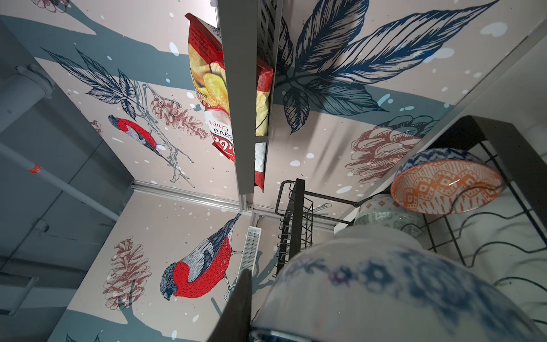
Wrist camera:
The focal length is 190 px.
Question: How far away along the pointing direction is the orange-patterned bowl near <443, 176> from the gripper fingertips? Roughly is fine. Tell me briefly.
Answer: 200 mm in the pointing direction.

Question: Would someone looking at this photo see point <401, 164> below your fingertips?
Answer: No.

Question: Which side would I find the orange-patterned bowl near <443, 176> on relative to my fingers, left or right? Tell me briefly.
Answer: Confirmed: right.

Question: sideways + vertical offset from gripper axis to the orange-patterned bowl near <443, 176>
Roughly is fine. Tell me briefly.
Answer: You'd move 273 mm to the right and 59 mm down.

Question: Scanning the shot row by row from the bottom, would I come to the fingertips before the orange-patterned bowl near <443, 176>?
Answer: Yes.

